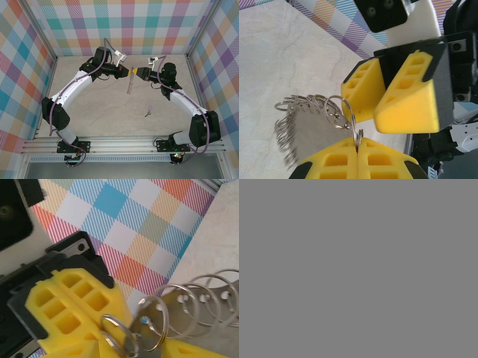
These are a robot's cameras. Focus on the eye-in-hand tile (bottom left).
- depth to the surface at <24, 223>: 14 cm
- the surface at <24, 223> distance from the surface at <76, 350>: 9 cm
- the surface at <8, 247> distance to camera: 14 cm
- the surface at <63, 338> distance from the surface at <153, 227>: 72 cm
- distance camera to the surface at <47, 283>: 13 cm
